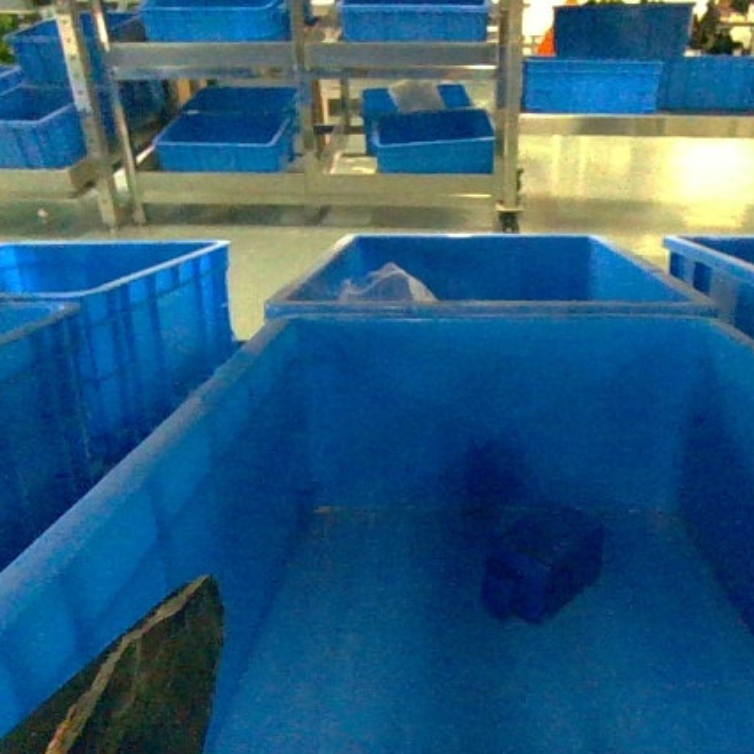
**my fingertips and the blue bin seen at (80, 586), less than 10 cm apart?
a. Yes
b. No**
b. No

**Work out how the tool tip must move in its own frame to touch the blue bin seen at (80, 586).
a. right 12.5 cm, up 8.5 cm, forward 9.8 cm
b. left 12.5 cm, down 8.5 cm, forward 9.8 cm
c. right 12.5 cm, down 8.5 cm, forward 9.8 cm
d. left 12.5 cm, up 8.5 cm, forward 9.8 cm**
b. left 12.5 cm, down 8.5 cm, forward 9.8 cm

